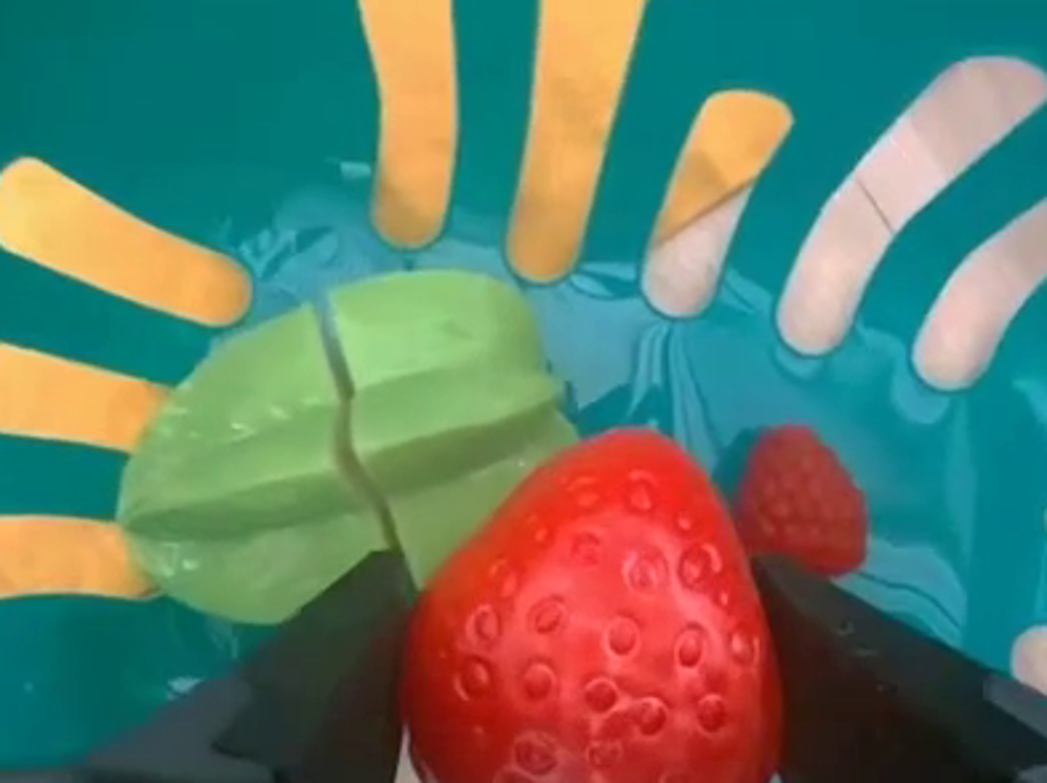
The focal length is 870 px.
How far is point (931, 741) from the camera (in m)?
0.06
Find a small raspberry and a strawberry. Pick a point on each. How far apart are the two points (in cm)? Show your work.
Small raspberry: pixel (792, 496), depth ≈ 15.3 cm
Strawberry: pixel (598, 653), depth ≈ 8.5 cm
Offset across the image ≈ 4.5 cm
Depth offset = 15.3 − 8.5 = 6.8 cm
Distance = √(offset across the image² + depth offset²) = √(4.5² + 6.8²) = 8.2 cm
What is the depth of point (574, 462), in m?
0.10
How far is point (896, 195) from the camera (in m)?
0.15
